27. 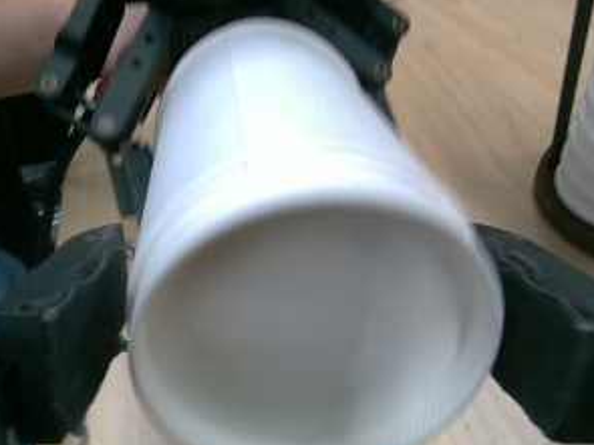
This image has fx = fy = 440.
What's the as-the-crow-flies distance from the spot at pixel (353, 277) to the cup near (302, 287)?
8mm
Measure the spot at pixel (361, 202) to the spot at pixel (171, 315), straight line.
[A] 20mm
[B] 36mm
[B] 36mm
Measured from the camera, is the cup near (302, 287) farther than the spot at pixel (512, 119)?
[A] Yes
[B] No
[B] No
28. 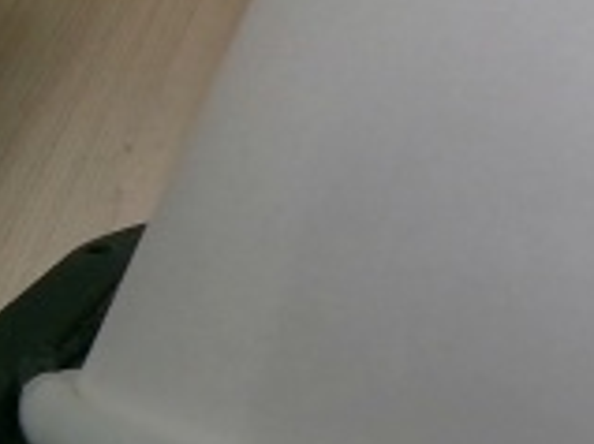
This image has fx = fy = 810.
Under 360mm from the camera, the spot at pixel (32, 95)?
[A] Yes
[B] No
[A] Yes
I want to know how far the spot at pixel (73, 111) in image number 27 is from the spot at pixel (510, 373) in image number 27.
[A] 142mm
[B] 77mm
[A] 142mm
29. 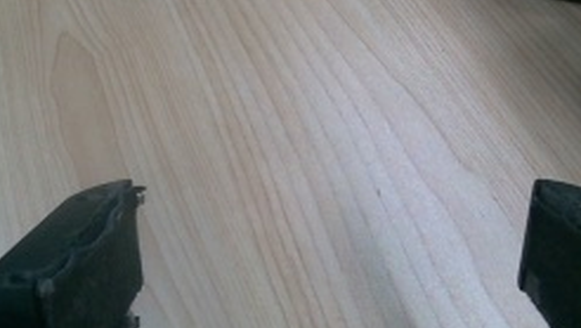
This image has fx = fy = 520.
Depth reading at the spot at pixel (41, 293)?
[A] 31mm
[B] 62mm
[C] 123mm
[B] 62mm
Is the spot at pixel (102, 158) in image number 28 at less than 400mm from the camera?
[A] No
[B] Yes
[B] Yes
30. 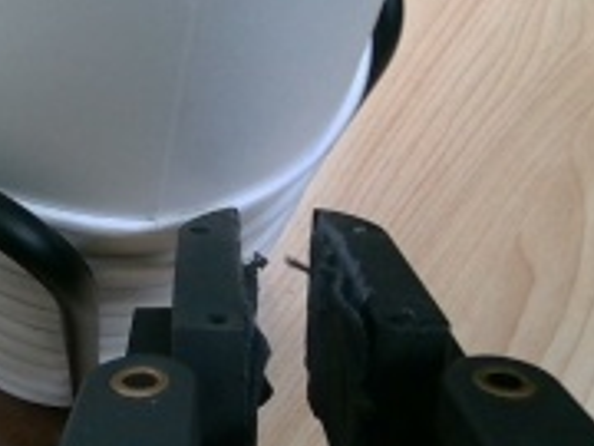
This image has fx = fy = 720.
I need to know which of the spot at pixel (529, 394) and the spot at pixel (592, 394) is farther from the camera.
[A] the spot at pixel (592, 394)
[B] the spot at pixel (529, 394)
[A] the spot at pixel (592, 394)
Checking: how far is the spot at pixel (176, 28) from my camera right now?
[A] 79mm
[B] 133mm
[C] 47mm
[A] 79mm
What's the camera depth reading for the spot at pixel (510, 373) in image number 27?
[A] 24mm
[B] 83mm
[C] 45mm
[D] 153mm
[B] 83mm
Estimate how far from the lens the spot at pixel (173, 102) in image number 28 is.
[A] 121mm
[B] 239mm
[B] 239mm
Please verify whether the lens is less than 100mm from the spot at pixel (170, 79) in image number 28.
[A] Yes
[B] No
[B] No
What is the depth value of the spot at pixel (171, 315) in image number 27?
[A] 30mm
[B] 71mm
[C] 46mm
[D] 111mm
[B] 71mm
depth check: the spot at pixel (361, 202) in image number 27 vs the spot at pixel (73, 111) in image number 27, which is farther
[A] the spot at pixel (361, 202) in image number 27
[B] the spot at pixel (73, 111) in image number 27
[B] the spot at pixel (73, 111) in image number 27
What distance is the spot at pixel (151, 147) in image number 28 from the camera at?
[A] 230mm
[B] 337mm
[A] 230mm
